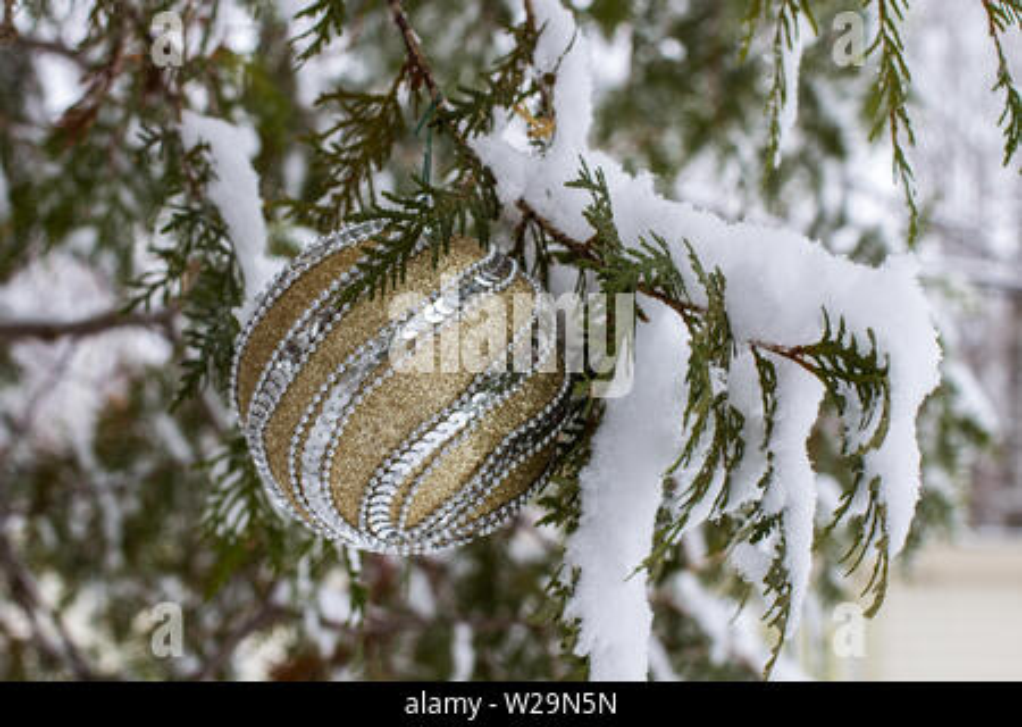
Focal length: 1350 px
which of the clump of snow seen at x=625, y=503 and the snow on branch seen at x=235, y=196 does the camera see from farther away the snow on branch
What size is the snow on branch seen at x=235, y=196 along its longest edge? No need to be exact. 58 millimeters
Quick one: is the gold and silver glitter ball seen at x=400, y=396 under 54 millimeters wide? no
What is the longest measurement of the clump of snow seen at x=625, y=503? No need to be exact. 89 millimeters
